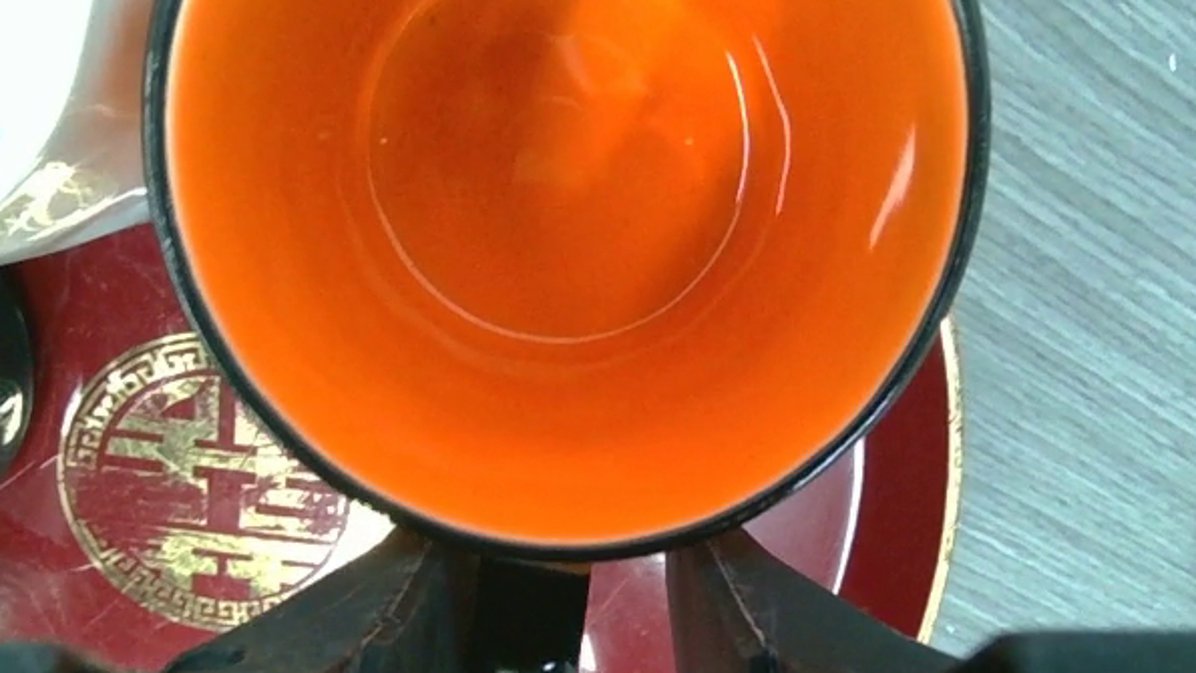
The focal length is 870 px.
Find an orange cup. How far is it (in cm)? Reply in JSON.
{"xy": [567, 143], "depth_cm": 12.7}
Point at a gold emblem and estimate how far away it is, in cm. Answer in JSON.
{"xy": [208, 521], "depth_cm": 19.1}
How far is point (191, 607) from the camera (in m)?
0.197
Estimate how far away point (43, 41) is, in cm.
7.9
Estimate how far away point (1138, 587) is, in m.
0.211
